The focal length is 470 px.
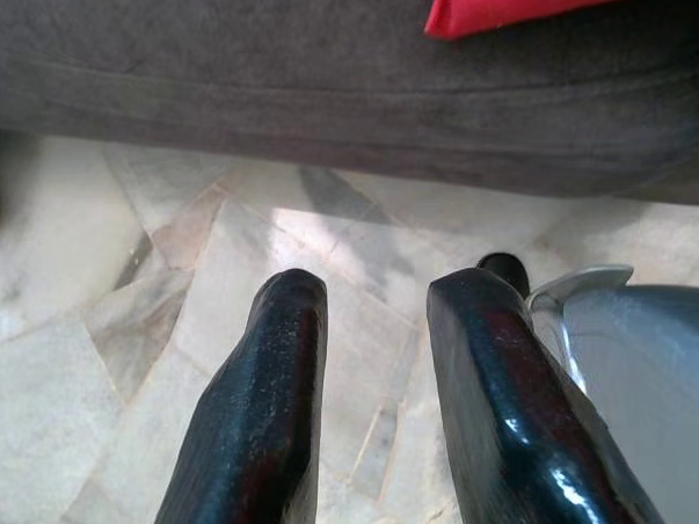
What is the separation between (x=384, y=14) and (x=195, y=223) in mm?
547

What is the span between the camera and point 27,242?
74.9 cm

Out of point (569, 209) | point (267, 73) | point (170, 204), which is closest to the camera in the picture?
point (267, 73)

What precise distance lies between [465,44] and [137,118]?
8.68 inches

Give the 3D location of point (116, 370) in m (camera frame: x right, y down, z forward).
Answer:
(-0.360, 0.168, 0.719)

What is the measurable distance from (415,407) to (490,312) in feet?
1.959

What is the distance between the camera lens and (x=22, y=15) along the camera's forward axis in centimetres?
24.5

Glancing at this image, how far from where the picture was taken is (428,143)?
26.8 centimetres

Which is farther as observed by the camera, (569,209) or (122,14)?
(569,209)

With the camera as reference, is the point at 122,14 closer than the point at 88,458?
Yes

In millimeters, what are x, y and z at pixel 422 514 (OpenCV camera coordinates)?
(99, 343, 637)

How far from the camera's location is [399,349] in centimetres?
64.1

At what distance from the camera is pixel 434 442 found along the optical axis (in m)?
0.632

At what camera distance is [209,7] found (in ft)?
0.719

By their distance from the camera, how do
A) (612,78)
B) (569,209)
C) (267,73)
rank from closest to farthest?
(612,78)
(267,73)
(569,209)

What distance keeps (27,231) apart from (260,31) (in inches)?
28.25

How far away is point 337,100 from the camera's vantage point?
24.8 cm

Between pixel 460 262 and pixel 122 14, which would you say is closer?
pixel 122 14

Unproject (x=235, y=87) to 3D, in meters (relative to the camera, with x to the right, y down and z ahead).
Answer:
(-0.063, -0.096, 0.257)

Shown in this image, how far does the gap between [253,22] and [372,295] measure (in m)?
0.464

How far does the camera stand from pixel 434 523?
635 millimetres

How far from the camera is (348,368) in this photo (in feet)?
2.142

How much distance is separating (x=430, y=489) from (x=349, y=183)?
16.97 inches
